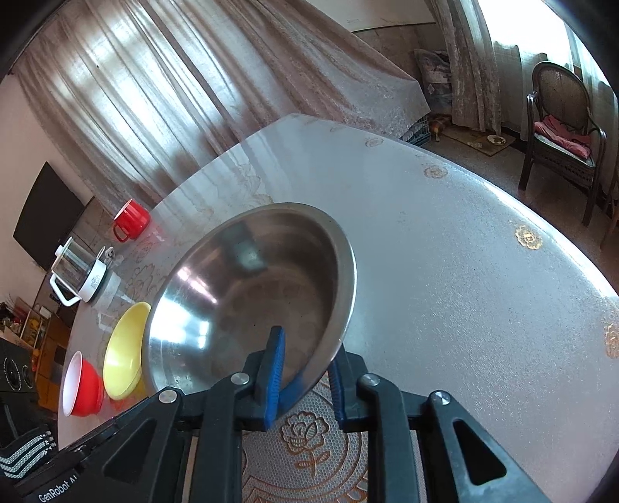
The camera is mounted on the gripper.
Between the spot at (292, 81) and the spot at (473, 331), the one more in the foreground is the spot at (473, 331).
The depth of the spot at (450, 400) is 6.1 cm.
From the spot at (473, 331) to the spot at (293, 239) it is 13.8 cm.
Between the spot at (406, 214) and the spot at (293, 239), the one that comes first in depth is the spot at (293, 239).
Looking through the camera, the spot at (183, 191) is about 55.0 cm away.
